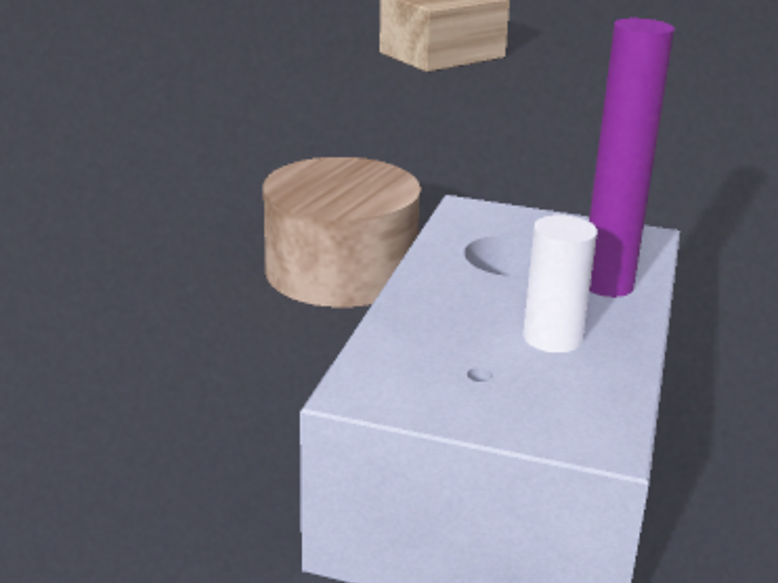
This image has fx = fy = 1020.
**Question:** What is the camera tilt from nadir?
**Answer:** Approx. 61°

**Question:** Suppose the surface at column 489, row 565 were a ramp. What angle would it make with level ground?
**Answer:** Approx. 90°

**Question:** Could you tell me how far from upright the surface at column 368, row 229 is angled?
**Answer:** Approx. 1°

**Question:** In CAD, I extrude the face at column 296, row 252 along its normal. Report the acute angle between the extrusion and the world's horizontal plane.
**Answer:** Approx. 0°

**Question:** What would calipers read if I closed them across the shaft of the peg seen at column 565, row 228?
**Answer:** Approx. 1.1 cm

